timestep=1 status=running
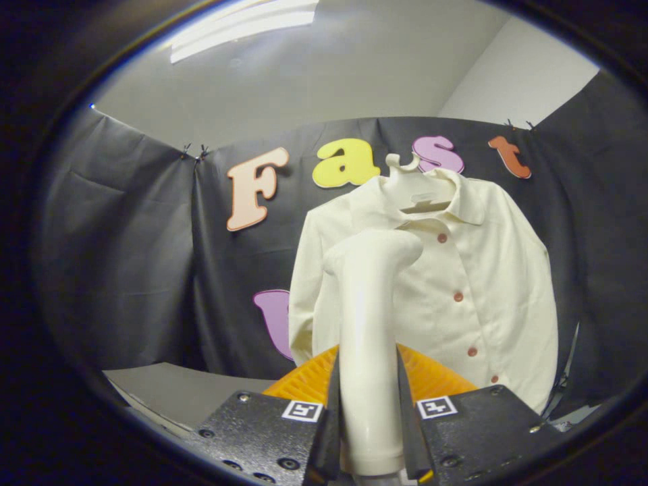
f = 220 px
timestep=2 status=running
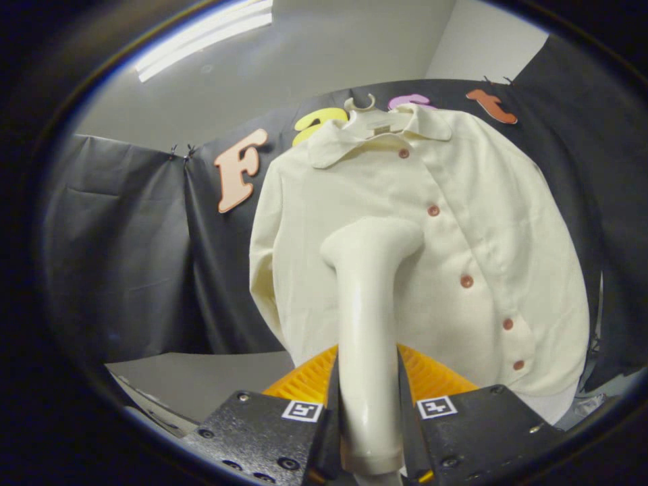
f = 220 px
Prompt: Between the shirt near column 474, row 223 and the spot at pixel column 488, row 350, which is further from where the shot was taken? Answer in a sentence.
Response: The farther one is the shirt near column 474, row 223.

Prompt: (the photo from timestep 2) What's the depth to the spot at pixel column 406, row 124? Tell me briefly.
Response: Somewhere near 282 mm.

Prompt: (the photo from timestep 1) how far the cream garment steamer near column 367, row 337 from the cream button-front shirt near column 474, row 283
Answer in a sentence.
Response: That's roughly 241 mm.

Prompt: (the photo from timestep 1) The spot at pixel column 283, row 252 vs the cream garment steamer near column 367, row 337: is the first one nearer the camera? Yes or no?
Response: no

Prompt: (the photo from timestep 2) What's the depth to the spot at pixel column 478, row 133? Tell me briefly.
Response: Maybe 250 mm.

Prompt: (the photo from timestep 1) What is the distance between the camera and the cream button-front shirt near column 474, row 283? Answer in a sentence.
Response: The depth is 255 mm.

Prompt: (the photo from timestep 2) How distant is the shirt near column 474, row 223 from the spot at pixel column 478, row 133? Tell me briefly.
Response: About 196 mm, straight-line.

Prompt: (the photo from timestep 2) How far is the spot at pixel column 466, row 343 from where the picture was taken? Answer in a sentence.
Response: It's roughly 174 mm from the lens.

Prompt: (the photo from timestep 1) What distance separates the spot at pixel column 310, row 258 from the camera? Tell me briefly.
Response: Around 321 mm.

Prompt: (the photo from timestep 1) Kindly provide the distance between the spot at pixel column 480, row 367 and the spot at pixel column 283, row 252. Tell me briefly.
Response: Just about 595 mm.

